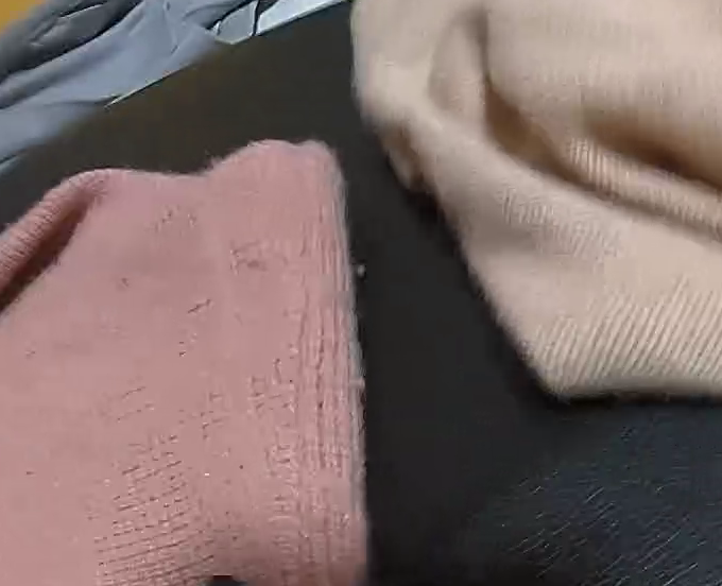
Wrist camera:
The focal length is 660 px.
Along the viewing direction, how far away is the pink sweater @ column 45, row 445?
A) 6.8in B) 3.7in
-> A
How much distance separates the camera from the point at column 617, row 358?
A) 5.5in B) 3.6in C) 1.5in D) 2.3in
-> A
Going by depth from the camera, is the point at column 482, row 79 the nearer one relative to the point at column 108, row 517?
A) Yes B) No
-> B
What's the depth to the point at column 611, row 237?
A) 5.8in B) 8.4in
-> A
